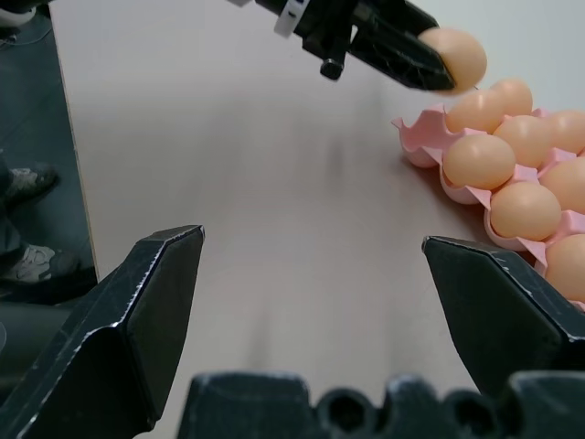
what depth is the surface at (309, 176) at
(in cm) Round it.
28 centimetres.
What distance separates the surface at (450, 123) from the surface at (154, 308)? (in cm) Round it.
28 centimetres.
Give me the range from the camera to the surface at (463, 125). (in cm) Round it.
28 centimetres.
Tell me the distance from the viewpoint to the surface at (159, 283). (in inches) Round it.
3 inches.
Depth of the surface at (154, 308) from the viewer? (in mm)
66 millimetres.
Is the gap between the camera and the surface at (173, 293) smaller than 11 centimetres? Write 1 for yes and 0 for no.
1
